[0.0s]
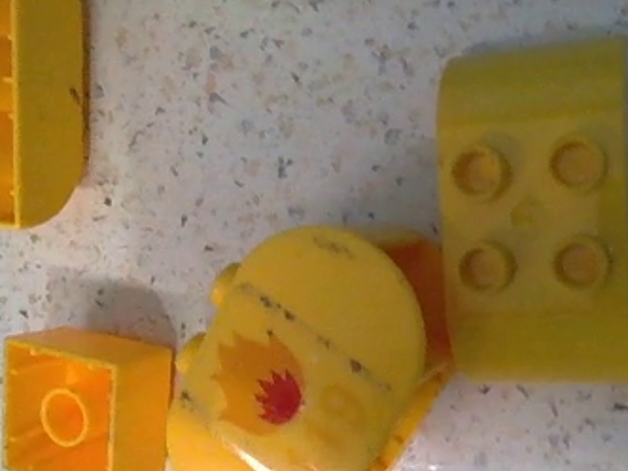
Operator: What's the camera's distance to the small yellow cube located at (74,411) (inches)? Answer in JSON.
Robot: {"estimate_in": 6.7}
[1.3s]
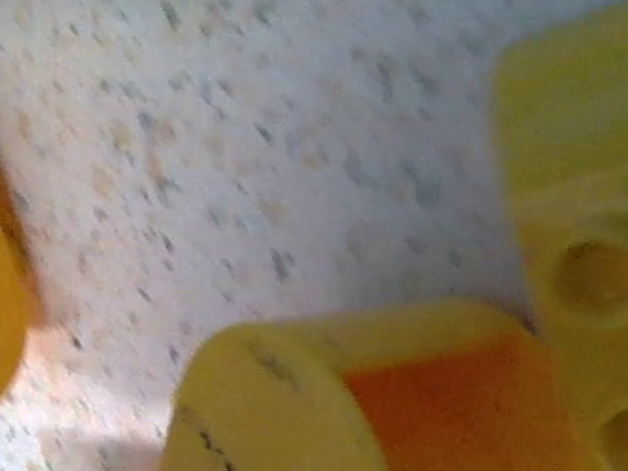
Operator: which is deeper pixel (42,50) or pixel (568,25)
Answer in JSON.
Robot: {"estimate": "pixel (42,50)"}
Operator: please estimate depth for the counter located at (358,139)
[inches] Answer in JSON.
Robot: {"estimate_in": 3.8}
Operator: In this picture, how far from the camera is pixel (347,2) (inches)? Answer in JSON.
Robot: {"estimate_in": 3.7}
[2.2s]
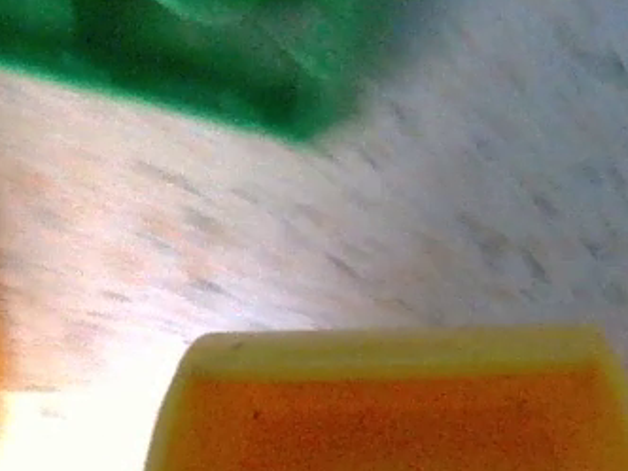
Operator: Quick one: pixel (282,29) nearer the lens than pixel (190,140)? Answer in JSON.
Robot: {"estimate": true}
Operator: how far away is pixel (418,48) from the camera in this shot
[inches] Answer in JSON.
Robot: {"estimate_in": 3.4}
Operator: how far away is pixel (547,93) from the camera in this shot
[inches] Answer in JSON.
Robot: {"estimate_in": 3.3}
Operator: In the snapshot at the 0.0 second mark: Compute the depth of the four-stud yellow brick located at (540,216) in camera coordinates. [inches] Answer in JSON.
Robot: {"estimate_in": 4.7}
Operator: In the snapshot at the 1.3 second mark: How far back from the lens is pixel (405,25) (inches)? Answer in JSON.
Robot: {"estimate_in": 3.6}
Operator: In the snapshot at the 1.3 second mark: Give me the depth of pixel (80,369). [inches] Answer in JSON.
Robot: {"estimate_in": 5.3}
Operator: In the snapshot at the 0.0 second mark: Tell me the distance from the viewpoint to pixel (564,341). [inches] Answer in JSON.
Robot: {"estimate_in": 4.8}
